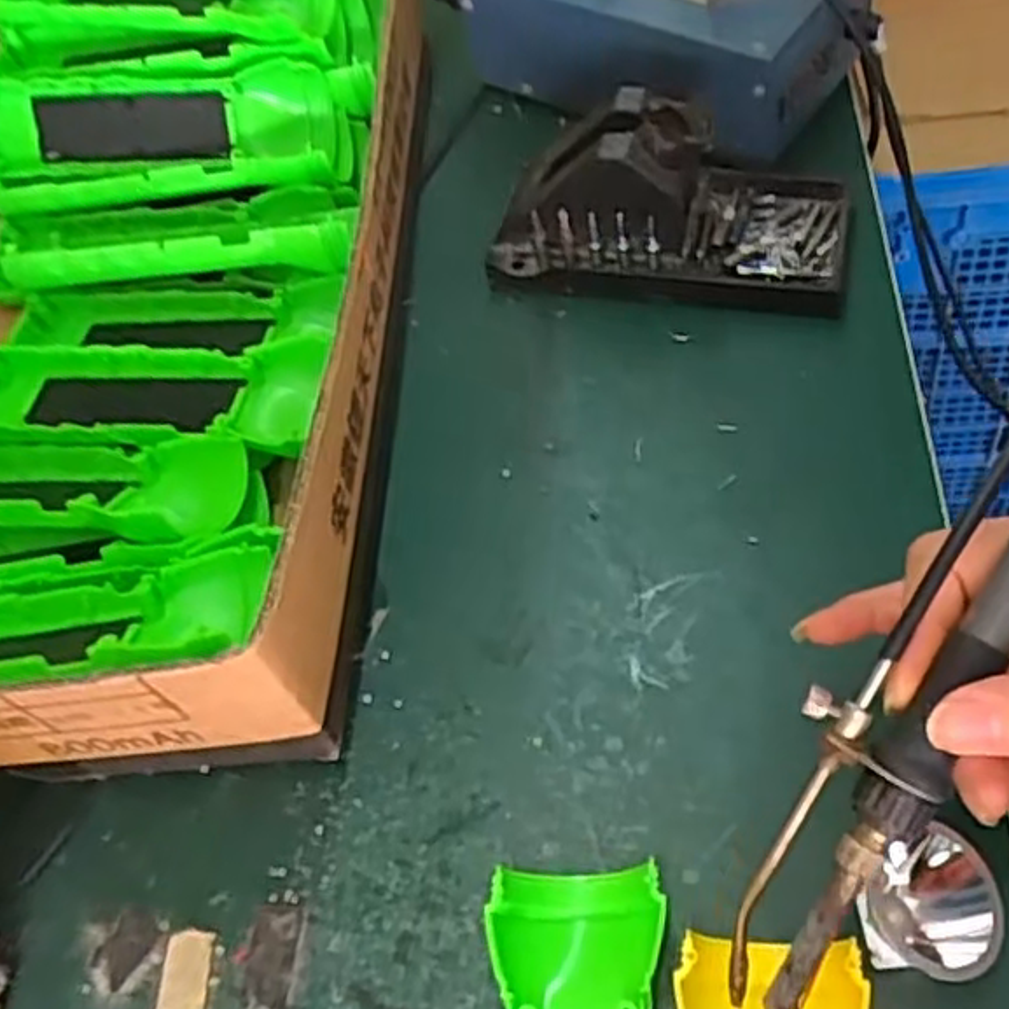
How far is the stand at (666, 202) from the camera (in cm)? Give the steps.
Edge pixels: (509, 202), (849, 233)
True size ≈ 15.2 cm
Apparent size = √((849 - 509)² + (233 - 202)²) = 341 px
Focal length ≈ 1060 px
Depth = focal length · true size / apparent size = 1060 · 15.2 / 341 = 47.2 cm
